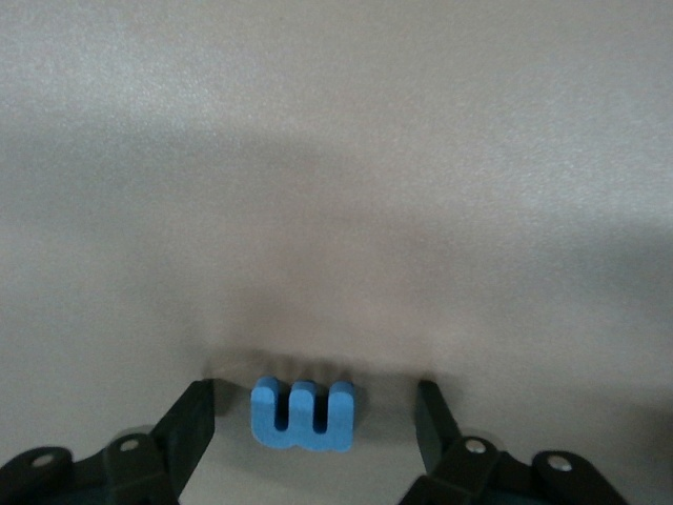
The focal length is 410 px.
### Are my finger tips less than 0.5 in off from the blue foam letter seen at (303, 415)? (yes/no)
no

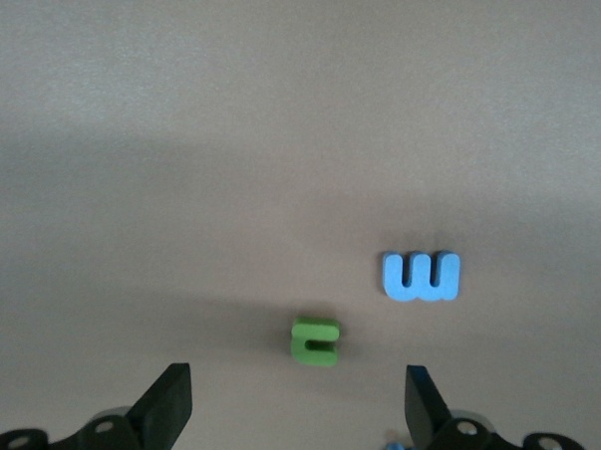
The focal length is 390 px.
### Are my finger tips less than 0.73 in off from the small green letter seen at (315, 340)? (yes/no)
no

